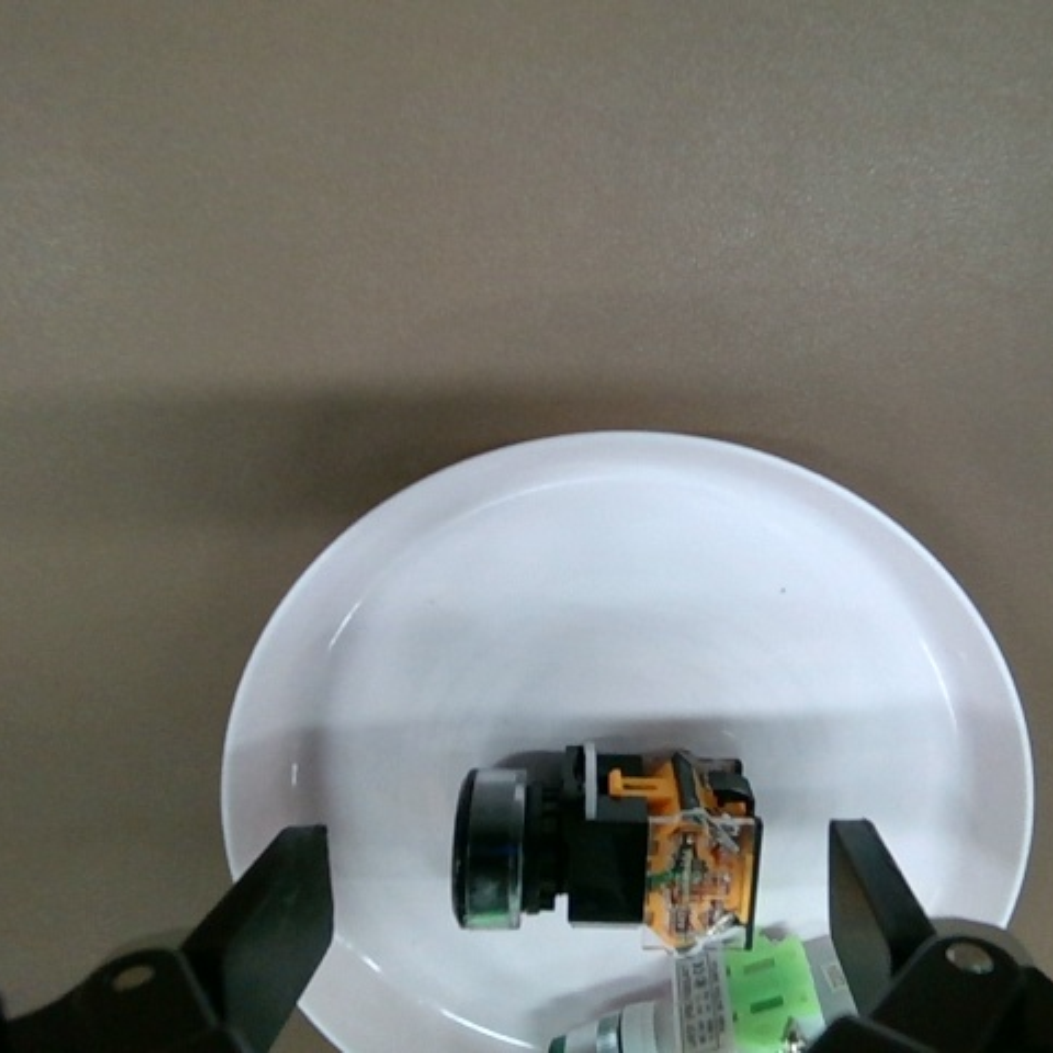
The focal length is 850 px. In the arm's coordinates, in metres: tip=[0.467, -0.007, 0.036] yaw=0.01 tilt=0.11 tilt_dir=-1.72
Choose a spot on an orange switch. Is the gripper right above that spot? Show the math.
Orange switch: at (610, 843)
Going straight down, the gripper lands at: (584, 786)
Gap right in the image ≈ 0.006 m
Gap up in the image ≈ -0.009 m
Image right, in the arm's axes = (cos(yaw), sin(yaw)) = (cos(0.01), sin(0.01)) = (1.000, 0.010)
Image up, in the arm's axes = (-sin(yaw), cos(yaw)) = (-0.010, 1.000)
Move = gap right × image right + gap up × image up = 0.006 × (1.000, 0.010) + (-0.009) × (-0.010, 1.000) = (0.006, -0.009) m
New position = tip + move = (0.467, -0.007) + (0.006, -0.009) = (0.473, -0.016) m
Distance to move = √(0.006² + (-0.009)²) = 0.011 m
Lined up (within 0.02 m)? 0.011 < 0.02, so yes
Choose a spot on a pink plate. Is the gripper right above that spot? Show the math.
Pink plate: at (589, 571)
Going straight down, the gripper lands at: (584, 786)
Gap right in the image ≈ 0.000 m
Gap up in the image ≈ 0.042 m
Image right, in the arm's axes = (cos(yaw), sin(yaw)) = (cos(0.01), sin(0.01)) = (1.000, 0.010)
Image up, in the arm's axes = (-sin(yaw), cos(yaw)) = (-0.010, 1.000)
Move = gap right × image right + gap up × image up = 0.000 × (1.000, 0.010) + 0.042 × (-0.010, 1.000) = (0.000, 0.042) m
New position = tip + move = (0.467, -0.007) + (0.000, 0.042) = (0.467, 0.035) m
Distance to move = √(0.000² + 0.042²) = 0.042 m
Lined up (within 0.02 m)? 0.042 ≥ 0.02, so no
